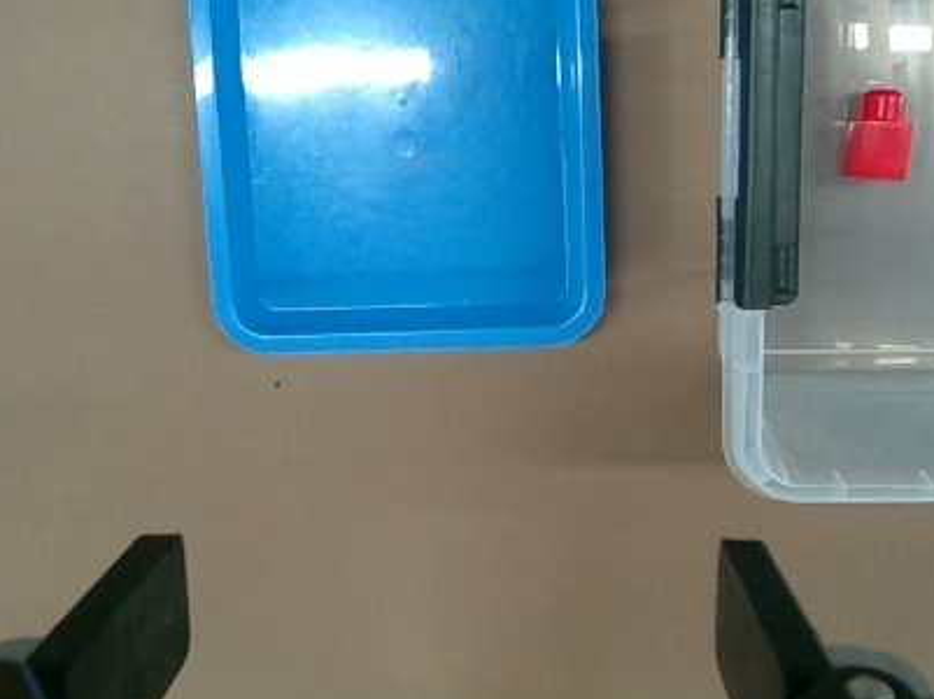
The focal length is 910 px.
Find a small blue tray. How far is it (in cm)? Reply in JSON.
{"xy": [394, 15], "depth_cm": 60.4}
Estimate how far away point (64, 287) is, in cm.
63.8
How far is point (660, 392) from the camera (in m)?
0.633
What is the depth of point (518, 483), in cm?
64.6
